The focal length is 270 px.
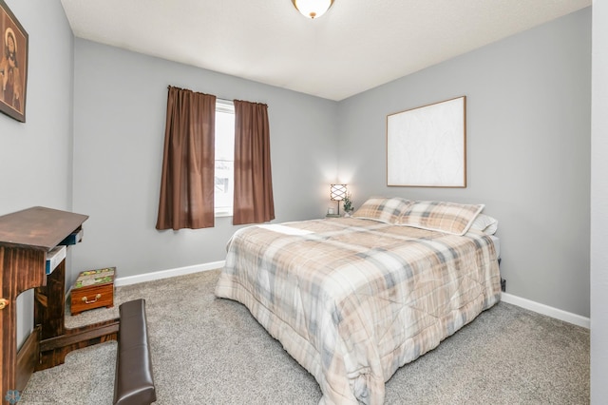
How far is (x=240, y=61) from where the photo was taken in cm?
315

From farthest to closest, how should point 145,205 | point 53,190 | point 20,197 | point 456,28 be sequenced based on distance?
1. point 145,205
2. point 456,28
3. point 53,190
4. point 20,197

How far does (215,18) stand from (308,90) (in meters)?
2.01

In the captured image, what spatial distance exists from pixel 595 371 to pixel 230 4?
3073 mm

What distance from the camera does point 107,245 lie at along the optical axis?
9.50 feet

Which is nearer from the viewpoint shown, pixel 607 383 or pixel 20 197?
pixel 607 383

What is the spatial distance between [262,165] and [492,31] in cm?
292

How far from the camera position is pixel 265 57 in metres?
3.07

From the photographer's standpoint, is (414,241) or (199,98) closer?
(414,241)

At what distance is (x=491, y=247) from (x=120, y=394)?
2.83 m

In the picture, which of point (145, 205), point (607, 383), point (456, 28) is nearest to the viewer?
point (607, 383)

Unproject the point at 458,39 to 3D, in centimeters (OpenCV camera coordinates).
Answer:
(153, -162, 265)

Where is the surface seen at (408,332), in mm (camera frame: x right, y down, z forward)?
(639, 796, 1639)

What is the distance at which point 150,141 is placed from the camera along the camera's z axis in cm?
308

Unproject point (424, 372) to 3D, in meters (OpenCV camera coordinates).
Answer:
(0.73, 1.03, 1.63)

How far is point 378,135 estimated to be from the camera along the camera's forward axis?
394 centimetres

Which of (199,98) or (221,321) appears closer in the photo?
(221,321)

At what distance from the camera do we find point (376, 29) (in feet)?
8.20

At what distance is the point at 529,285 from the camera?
2527 mm

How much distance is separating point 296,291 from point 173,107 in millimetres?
2662

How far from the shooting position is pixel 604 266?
1.02m

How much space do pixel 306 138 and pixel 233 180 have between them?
4.60 feet

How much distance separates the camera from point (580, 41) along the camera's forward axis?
7.16ft
